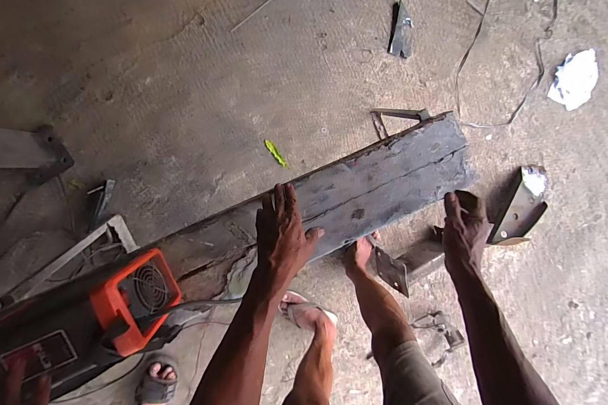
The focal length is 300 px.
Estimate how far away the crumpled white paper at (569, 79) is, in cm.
113.6
